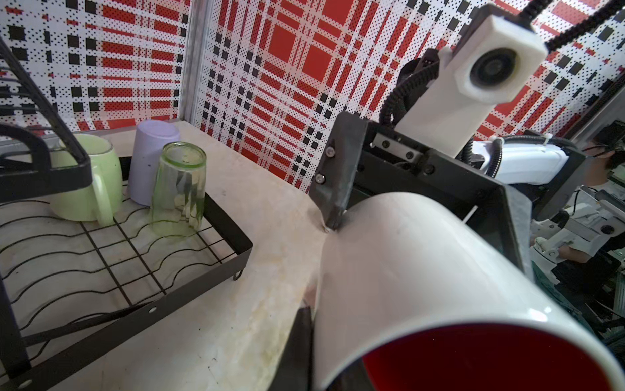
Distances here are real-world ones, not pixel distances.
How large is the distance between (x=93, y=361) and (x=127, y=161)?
0.999 feet

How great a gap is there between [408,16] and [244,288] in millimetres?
675

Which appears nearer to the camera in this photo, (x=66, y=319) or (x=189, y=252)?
(x=66, y=319)

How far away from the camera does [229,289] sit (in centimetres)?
39.5

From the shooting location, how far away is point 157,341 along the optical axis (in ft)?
0.994

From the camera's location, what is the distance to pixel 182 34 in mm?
662

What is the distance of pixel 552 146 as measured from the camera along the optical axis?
13.36 inches

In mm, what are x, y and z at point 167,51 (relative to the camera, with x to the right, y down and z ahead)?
(-414, -387, 650)

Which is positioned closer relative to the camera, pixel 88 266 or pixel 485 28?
pixel 485 28

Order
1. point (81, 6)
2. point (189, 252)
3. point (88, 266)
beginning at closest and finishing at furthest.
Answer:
point (88, 266) → point (189, 252) → point (81, 6)

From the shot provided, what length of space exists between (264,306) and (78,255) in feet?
0.901

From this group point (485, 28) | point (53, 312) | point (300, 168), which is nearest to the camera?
point (485, 28)

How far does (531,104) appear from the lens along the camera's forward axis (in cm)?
53.6

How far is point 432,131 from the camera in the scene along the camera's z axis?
0.548ft

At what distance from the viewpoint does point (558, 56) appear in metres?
0.487

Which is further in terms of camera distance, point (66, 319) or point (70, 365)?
point (66, 319)

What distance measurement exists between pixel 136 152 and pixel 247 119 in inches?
16.58

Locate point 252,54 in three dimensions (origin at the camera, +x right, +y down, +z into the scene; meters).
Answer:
(-0.179, -0.399, 0.679)

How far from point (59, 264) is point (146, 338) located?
14.8 centimetres

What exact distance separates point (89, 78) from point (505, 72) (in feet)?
2.528

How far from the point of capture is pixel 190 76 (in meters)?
0.745

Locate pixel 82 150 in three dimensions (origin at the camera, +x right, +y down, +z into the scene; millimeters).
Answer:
(-158, -29, 159)

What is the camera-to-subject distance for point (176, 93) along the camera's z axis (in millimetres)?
748
